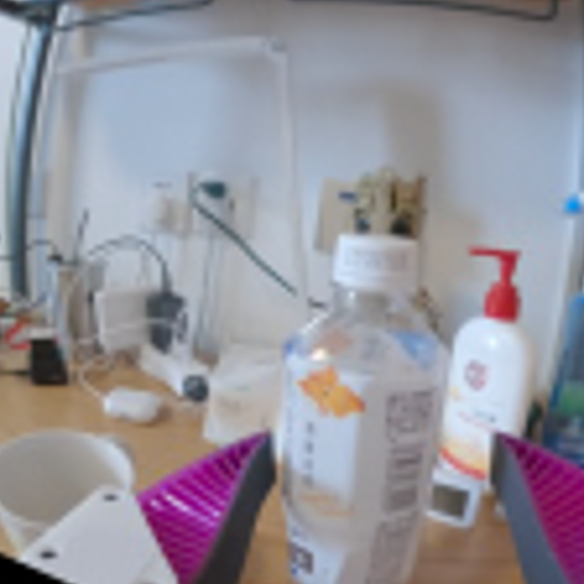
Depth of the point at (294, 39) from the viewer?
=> 52.7 centimetres
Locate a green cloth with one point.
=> Not in view
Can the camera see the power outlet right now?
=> Yes
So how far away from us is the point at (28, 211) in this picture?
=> 67.7 centimetres
